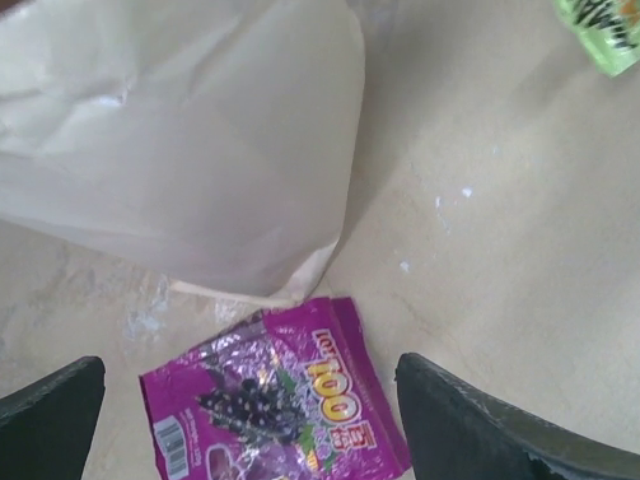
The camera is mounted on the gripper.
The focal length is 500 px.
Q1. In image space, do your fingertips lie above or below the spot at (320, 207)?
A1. below

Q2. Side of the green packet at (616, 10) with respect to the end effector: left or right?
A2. right

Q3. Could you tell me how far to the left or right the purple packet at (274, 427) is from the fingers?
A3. right by 0.7 centimetres

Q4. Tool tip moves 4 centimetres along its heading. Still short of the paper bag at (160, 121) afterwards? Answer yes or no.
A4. yes

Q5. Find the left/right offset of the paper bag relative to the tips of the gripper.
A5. left by 3.4 centimetres

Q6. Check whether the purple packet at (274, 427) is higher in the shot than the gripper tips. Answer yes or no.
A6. no

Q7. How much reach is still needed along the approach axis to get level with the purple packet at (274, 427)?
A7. 7.3 centimetres

